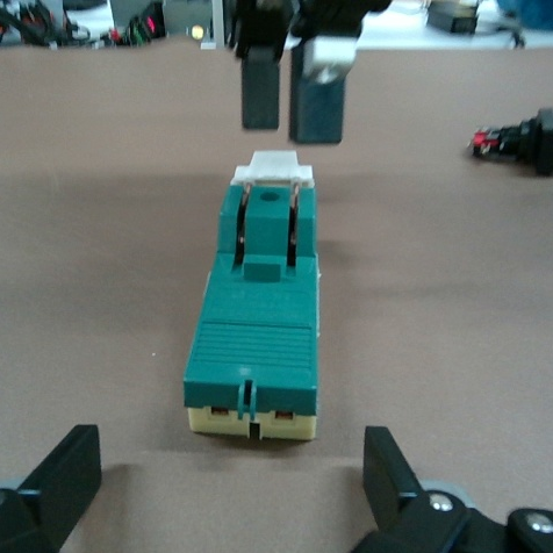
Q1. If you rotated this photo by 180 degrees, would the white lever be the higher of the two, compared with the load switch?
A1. no

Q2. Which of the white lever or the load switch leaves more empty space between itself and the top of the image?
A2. the load switch

